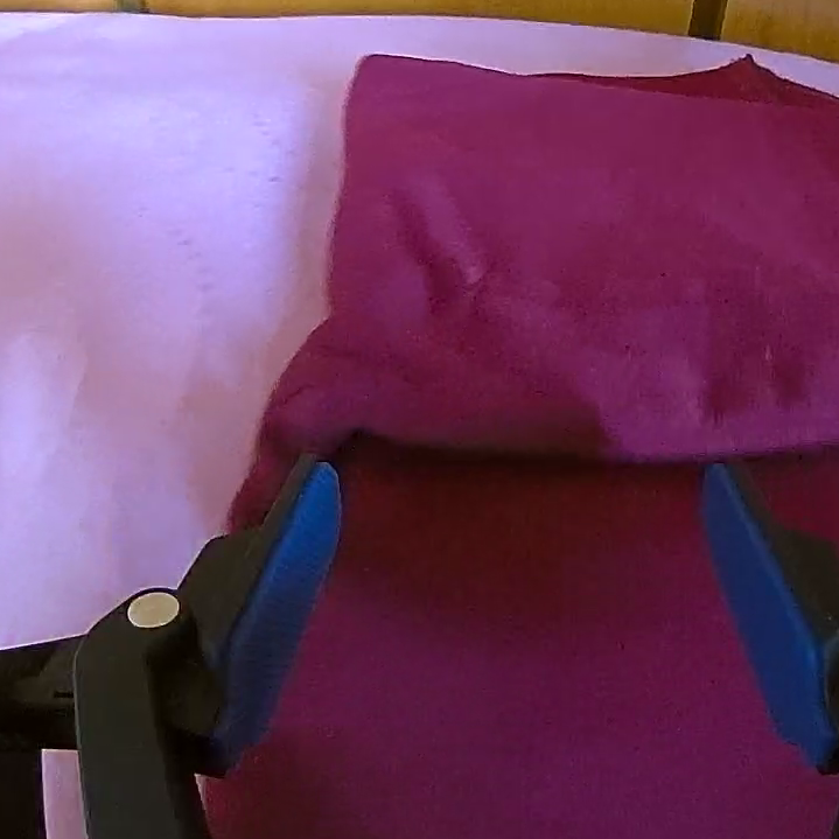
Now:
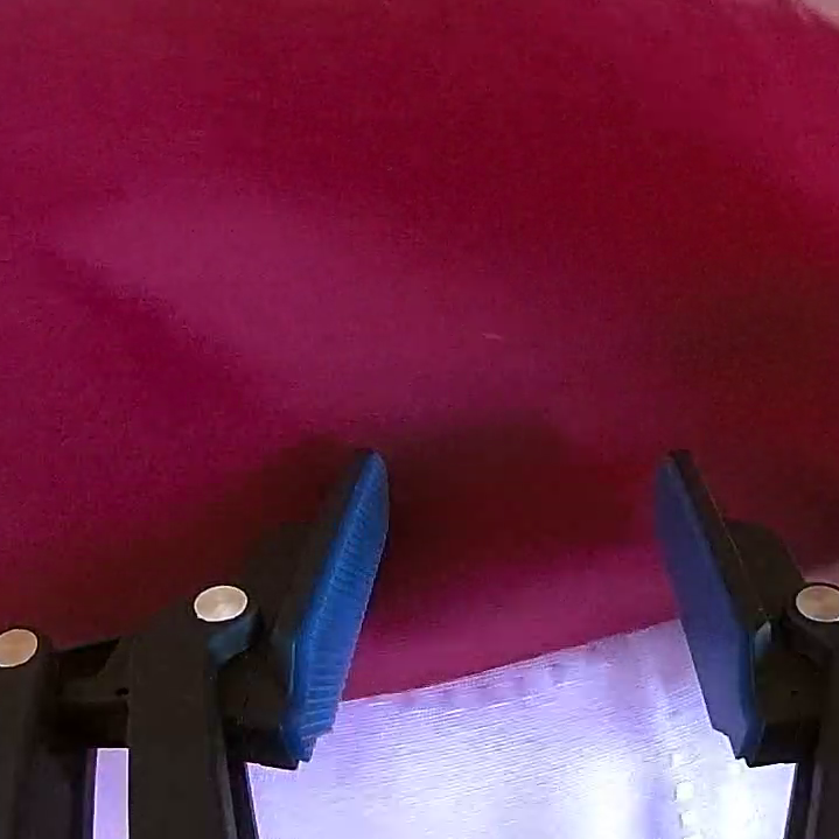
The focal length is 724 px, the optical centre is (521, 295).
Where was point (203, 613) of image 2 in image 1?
on the gripper
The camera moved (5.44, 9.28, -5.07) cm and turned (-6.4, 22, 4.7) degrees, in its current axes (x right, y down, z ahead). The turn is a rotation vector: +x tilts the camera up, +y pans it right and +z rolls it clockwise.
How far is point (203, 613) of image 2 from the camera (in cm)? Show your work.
Same point in image 1: it moves with the camera, so can't triangulate
Estimated depth ≈ 7.7 cm
